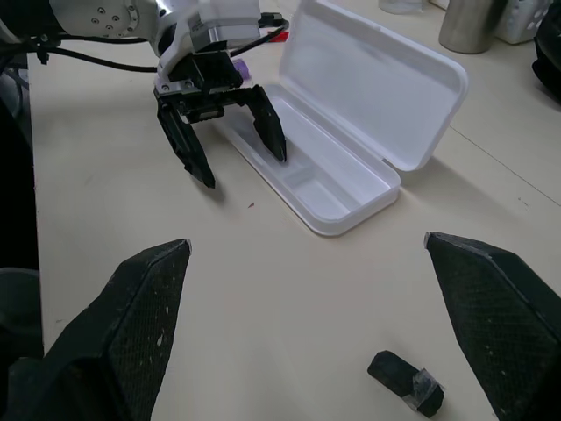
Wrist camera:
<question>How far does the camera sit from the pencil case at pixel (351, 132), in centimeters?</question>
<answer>32.3 centimeters</answer>
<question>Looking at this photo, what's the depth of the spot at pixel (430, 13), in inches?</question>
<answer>21.7 inches</answer>
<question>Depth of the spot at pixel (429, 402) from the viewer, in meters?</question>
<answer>0.182 meters</answer>
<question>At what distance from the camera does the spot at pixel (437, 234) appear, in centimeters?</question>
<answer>9.8 centimeters</answer>
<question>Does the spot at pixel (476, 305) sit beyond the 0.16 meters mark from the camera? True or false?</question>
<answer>false</answer>
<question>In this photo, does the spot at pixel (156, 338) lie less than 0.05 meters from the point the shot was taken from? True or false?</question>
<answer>false</answer>
